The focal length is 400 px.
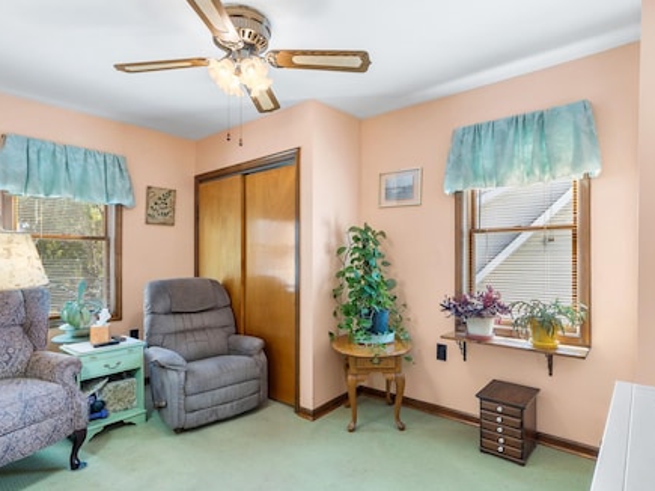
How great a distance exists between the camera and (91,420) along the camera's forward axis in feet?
8.72

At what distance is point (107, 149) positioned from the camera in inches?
140

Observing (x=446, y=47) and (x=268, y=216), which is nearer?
(x=446, y=47)

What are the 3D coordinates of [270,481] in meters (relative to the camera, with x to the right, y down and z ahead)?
(-0.32, 1.32, 2.20)

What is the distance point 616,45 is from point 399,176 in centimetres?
158

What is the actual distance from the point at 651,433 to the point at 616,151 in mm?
1859

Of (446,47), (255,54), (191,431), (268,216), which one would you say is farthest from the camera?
(268,216)

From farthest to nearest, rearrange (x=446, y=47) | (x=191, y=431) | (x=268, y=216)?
(x=268, y=216)
(x=191, y=431)
(x=446, y=47)

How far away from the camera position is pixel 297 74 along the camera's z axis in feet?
8.79

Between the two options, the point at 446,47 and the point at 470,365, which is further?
the point at 470,365

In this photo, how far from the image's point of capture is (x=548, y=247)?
263 centimetres

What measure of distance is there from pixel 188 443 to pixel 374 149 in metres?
2.68

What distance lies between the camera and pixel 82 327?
3005mm

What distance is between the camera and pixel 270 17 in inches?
80.8

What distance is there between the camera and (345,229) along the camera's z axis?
11.1 ft

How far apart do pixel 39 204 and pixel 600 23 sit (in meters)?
4.02

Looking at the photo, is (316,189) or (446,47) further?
(316,189)

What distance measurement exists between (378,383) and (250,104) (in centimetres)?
260

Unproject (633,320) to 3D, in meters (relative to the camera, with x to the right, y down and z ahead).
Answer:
(1.76, 0.43, 2.27)

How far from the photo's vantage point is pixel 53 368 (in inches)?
92.1

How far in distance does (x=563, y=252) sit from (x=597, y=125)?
2.60ft

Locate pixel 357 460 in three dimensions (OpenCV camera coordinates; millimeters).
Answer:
(186, 1324, 2428)

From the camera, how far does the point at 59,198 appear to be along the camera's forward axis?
10.7ft
